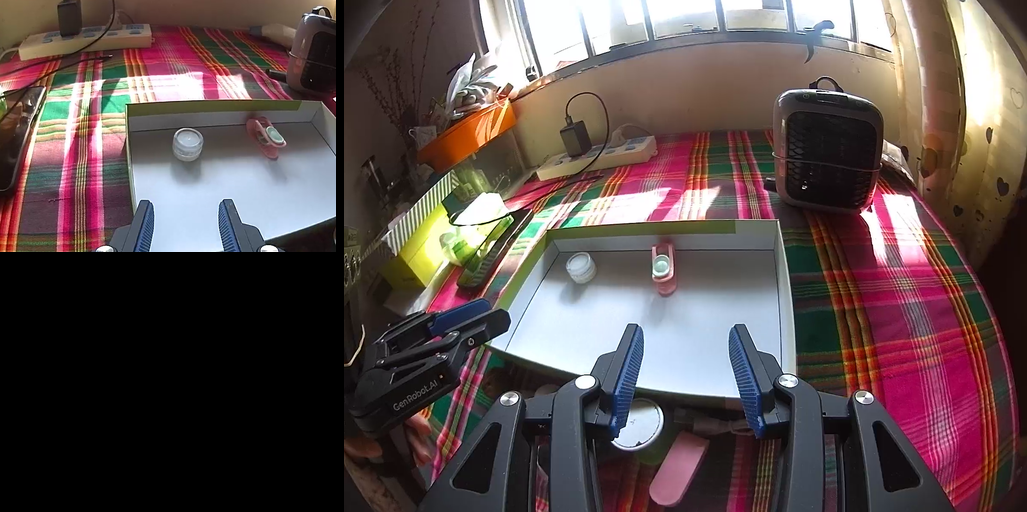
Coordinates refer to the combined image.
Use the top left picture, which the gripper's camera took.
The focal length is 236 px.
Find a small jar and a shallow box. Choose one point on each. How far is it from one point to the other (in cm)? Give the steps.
Small jar: pixel (187, 143), depth ≈ 20.7 cm
Shallow box: pixel (330, 131), depth ≈ 25.3 cm
Difference in the image plane ≈ 17.9 cm
Depth difference = 25.3 − 20.7 = 4.6 cm
Distance = √(difference in the image plane² + depth difference²) = √(17.9² + 4.6²) = 18.5 cm
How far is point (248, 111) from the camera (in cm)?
24.8
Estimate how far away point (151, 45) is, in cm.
40.2
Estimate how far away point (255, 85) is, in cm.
34.1
